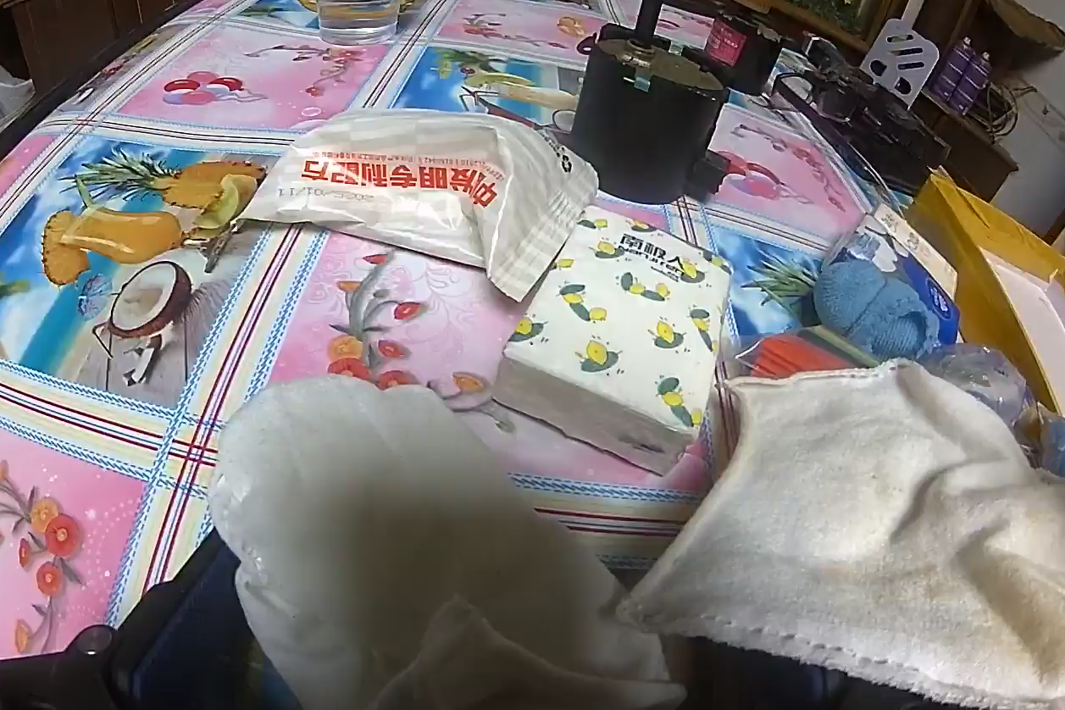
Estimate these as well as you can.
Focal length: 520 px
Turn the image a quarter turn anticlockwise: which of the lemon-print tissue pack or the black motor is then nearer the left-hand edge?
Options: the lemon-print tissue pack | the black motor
the black motor

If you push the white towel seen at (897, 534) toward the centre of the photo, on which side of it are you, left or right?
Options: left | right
right

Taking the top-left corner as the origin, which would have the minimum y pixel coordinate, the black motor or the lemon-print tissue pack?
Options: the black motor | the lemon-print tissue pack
the black motor

